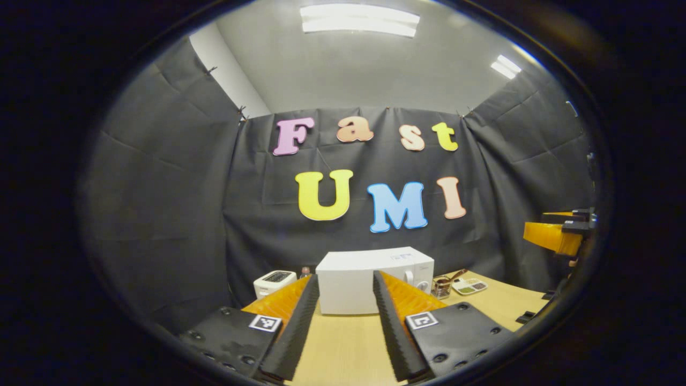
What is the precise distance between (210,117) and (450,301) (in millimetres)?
1861

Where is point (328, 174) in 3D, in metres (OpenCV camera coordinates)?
(-0.098, -0.148, 1.070)

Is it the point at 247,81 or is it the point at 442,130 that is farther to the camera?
the point at 247,81

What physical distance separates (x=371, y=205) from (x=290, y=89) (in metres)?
2.508

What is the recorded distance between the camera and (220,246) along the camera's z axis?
822 millimetres

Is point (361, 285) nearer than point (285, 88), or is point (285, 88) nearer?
point (361, 285)

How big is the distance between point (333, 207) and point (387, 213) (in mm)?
328

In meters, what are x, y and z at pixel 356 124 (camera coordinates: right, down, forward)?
(0.093, -0.607, 1.189)

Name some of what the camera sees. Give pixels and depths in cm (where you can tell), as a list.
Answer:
- white microwave oven [370, 281]
- white toaster [273, 281]: 58.9 cm
- divided white tray [468, 286]: 59.4 cm
- small bottle [305, 272]
- wooden table [343, 348]
- metal wire holder [442, 287]

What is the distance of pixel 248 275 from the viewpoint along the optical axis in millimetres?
862

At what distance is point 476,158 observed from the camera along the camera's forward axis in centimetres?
108.6

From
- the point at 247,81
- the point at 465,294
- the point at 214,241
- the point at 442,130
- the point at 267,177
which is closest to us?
the point at 465,294

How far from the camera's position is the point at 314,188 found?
3.390ft

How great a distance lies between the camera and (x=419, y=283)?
0.534 metres

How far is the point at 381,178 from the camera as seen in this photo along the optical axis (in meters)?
1.066

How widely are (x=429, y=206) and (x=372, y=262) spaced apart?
644 millimetres

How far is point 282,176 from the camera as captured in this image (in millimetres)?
1062

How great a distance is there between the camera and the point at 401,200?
3.409ft
